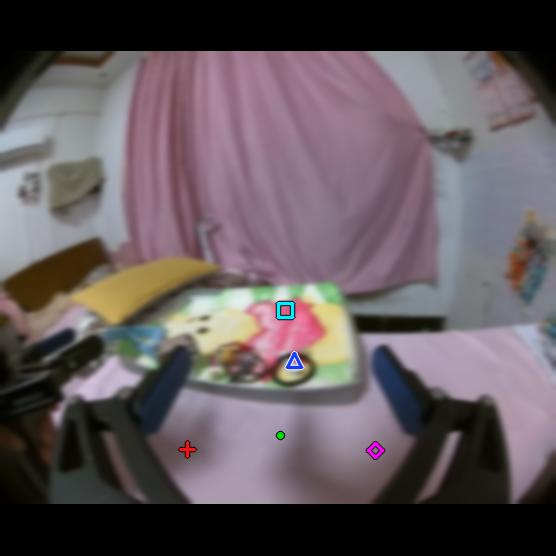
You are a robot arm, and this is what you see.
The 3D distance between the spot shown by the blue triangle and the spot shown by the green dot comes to 112 mm.
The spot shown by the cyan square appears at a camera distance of 395 mm.
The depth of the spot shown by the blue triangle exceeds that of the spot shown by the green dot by 100 mm.
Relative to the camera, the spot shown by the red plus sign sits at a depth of 152 mm.
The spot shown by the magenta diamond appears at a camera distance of 139 mm.
